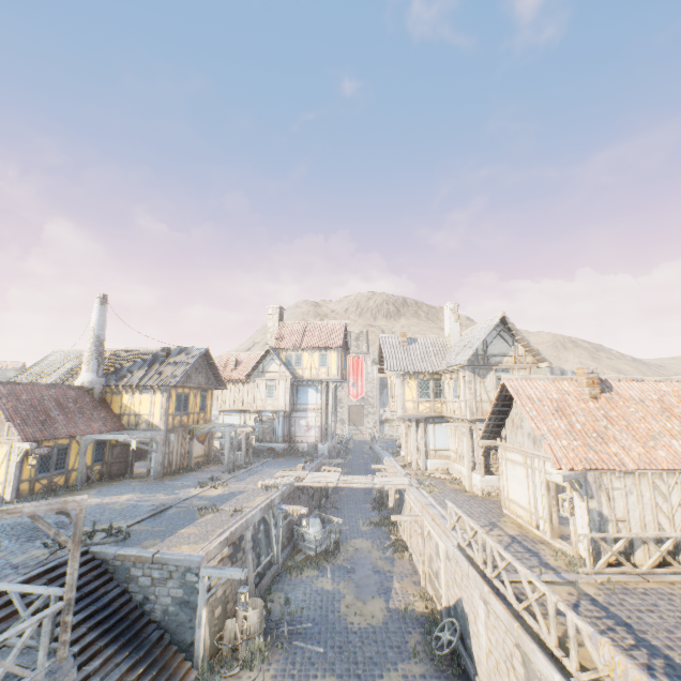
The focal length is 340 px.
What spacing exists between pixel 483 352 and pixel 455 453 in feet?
24.1

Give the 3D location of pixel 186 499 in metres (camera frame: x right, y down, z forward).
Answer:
(-7.76, 8.08, 17.26)

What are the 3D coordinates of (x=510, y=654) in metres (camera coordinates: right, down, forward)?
(4.09, 7.60, 8.21)

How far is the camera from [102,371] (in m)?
23.3

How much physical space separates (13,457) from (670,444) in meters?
27.3

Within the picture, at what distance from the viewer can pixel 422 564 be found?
613 inches

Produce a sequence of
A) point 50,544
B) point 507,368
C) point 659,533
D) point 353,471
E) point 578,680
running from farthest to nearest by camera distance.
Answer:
1. point 353,471
2. point 507,368
3. point 50,544
4. point 659,533
5. point 578,680

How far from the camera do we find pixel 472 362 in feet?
65.1

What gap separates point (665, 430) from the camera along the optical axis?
11832 millimetres

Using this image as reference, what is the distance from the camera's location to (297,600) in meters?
14.3

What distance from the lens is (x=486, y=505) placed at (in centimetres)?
1658

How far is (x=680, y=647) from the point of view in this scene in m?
7.09

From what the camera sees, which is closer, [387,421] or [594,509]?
[594,509]

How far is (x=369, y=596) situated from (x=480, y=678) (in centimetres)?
563

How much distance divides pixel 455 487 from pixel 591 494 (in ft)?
33.6

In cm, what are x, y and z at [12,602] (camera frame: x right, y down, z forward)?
(-866, 693, 900)

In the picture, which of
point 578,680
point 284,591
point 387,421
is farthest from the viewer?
point 387,421

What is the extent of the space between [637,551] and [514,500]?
4.82m

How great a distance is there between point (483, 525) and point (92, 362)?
24.8 m

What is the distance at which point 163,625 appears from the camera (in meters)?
10.8

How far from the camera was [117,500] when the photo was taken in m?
17.0

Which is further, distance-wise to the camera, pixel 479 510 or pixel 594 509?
pixel 479 510

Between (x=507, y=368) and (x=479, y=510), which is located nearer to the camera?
(x=479, y=510)
